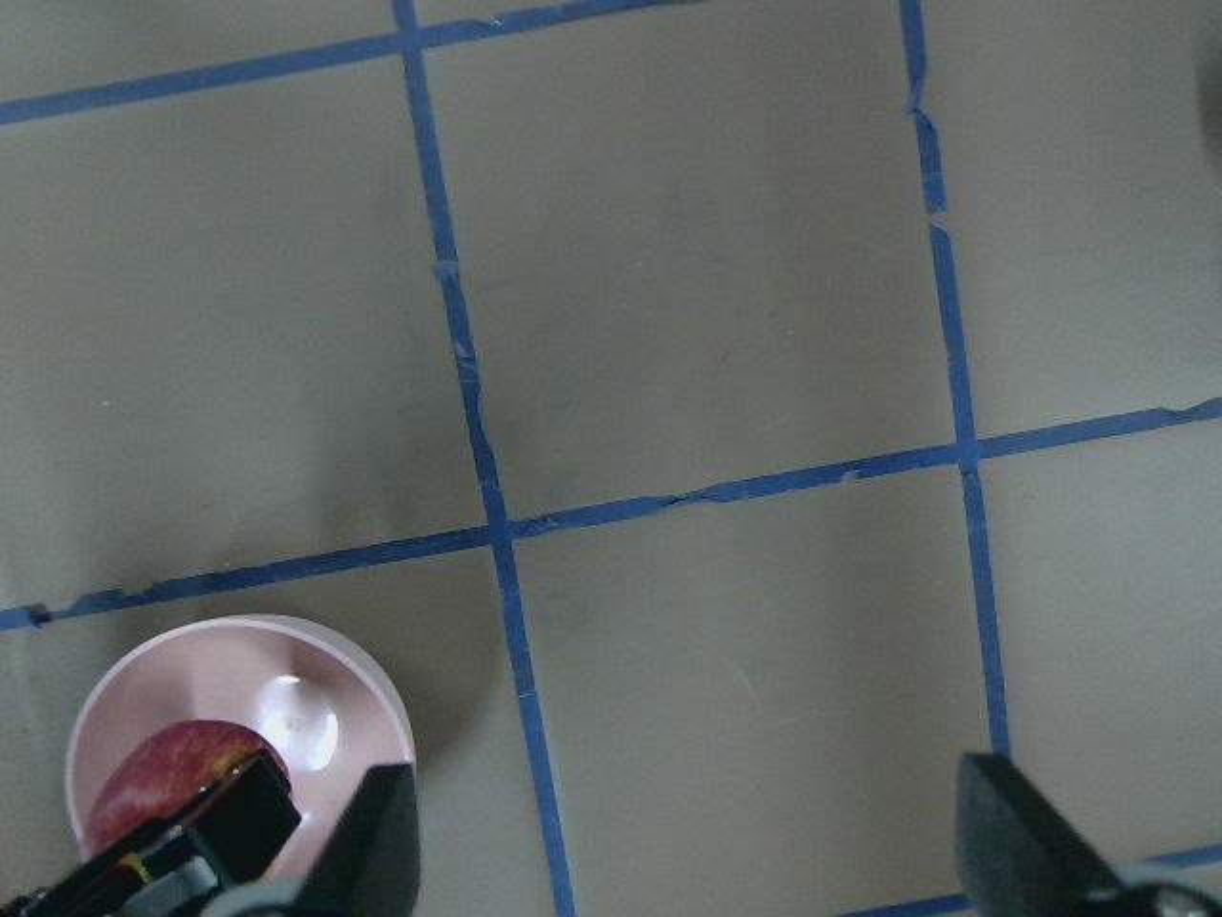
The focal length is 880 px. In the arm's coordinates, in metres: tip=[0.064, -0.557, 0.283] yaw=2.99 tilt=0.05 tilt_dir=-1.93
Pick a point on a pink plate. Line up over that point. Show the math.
Pink plate: at (291, 679)
Where the gripper would land: (636, 549)
Gap right in the image ≈ -0.173 m
Gap up in the image ≈ -0.062 m
Image right, in the arm's axes = (cos(yaw), sin(yaw)) = (cos(2.99), sin(2.99)) = (-0.989, 0.151)
Image up, in the arm's axes = (-sin(yaw), cos(yaw)) = (-0.151, -0.989)
Move = gap right × image right + gap up × image up = -0.173 × (-0.989, 0.151) + (-0.062) × (-0.151, -0.989) = (0.180, 0.035) m
Goal = tip + move = (0.064, -0.557) + (0.180, 0.035) = (0.244, -0.522) m
Distance to move = √(0.180² + 0.035²) = 0.183 m
Lined up to begin with (within 0.02 m)? 0.183 ≥ 0.02, so no
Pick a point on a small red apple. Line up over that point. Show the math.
Small red apple: at (188, 755)
Where the gripper would land: (636, 549)
Gap right in the image ≈ -0.188 m
Gap up in the image ≈ -0.070 m
Image right, in the arm's axes = (cos(yaw), sin(yaw)) = (cos(2.99), sin(2.99)) = (-0.989, 0.151)
Image up, in the arm's axes = (-sin(yaw), cos(yaw)) = (-0.151, -0.989)
Move = gap right × image right + gap up × image up = -0.188 × (-0.989, 0.151) + (-0.070) × (-0.151, -0.989) = (0.197, 0.041) m
Goal = tip + move = (0.064, -0.557) + (0.197, 0.041) = (0.261, -0.516) m
Distance to move = √(0.197² + 0.041²) = 0.201 m
Lined up to begin with (within 0.02 m)? 0.201 ≥ 0.02, so no
